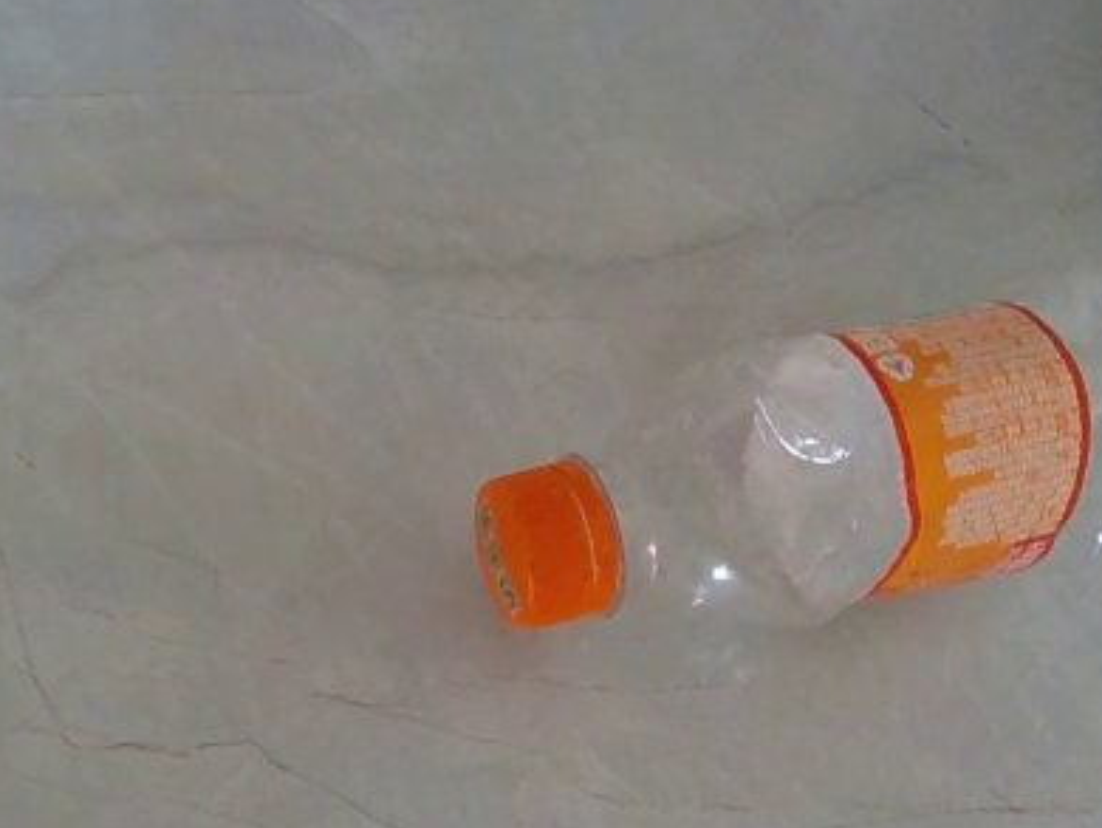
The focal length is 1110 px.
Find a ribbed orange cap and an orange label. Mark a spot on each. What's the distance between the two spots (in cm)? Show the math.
Ribbed orange cap: at (549, 538), depth ≈ 20.3 cm
Orange label: at (981, 388), depth ≈ 20.6 cm
Gap in the image plane ≈ 8.6 cm
Depth gap = 20.6 − 20.3 = 0.3 cm
Distance = √(gap in the image plane² + depth gap²) = √(8.6² + 0.3²) = 8.6 cm
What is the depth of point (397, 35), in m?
0.291
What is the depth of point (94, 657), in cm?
22.1
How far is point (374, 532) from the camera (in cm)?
24.0
